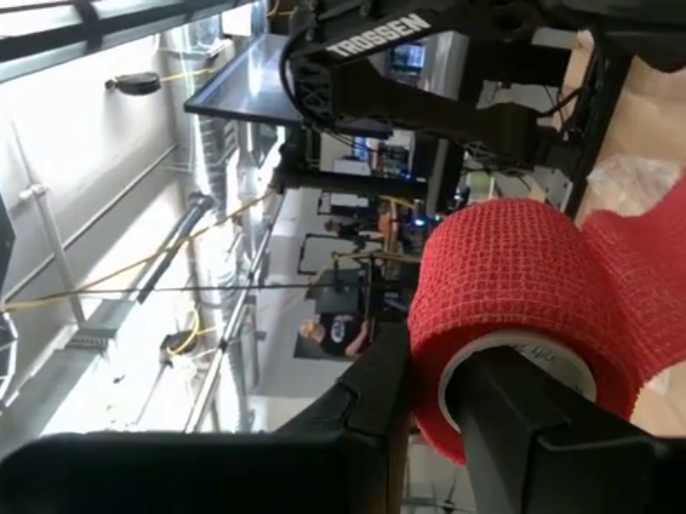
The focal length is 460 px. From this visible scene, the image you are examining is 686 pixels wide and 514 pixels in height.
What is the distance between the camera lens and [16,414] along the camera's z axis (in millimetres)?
2845

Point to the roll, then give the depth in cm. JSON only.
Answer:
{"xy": [518, 309], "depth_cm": 8.2}

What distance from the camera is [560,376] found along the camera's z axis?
83 millimetres

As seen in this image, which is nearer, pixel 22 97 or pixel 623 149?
pixel 623 149

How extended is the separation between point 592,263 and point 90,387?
367.1 centimetres

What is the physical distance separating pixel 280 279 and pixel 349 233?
891 millimetres

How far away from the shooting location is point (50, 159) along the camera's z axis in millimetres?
3129

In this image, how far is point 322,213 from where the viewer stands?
5102 millimetres

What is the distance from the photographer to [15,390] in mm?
2948

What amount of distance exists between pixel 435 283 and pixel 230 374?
5.210 metres

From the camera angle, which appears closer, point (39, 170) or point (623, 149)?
point (623, 149)

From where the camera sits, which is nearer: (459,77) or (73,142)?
(459,77)

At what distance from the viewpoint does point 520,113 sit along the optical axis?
58.9 cm

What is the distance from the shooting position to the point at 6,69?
1.679 meters

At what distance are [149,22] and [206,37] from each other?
2.162 metres

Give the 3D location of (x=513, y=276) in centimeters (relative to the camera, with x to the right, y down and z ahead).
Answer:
(3.4, 0.4, 8.8)

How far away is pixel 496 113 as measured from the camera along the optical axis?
57.4 cm

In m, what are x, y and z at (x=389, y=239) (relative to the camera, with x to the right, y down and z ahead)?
(0.501, -0.188, 4.860)
